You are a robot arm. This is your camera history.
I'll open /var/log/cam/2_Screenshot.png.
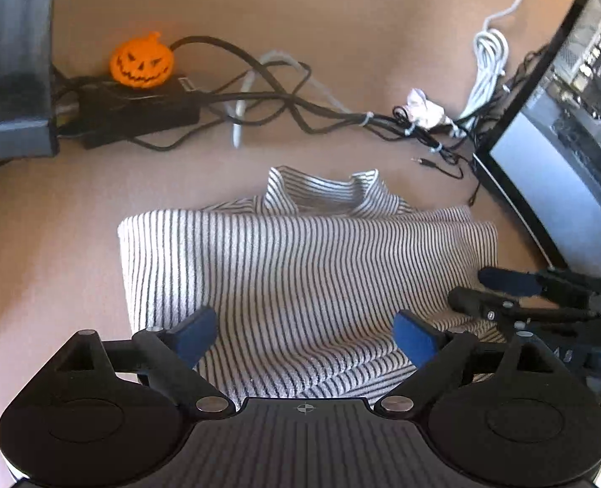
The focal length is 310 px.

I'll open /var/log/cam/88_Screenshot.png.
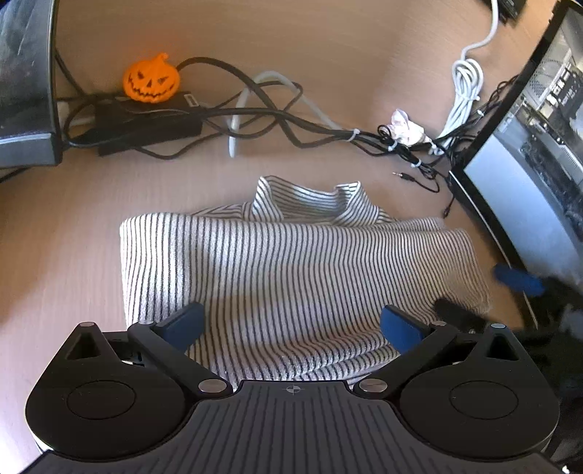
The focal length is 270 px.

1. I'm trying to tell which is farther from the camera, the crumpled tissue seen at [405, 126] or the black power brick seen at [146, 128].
the crumpled tissue
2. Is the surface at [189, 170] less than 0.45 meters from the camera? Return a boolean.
true
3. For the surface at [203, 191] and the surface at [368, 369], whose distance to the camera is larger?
the surface at [203, 191]
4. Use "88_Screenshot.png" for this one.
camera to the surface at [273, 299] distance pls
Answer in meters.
0.163 meters
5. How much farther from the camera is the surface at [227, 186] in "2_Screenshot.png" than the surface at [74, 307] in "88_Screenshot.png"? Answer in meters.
0.107 meters
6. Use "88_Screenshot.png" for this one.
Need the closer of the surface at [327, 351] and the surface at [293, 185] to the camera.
the surface at [327, 351]
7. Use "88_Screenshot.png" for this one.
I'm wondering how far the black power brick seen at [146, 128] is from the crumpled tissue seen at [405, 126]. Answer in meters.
0.335 meters
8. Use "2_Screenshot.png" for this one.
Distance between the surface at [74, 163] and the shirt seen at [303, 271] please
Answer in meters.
0.205 meters
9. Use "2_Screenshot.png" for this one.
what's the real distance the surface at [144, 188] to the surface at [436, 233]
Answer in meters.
0.225 meters
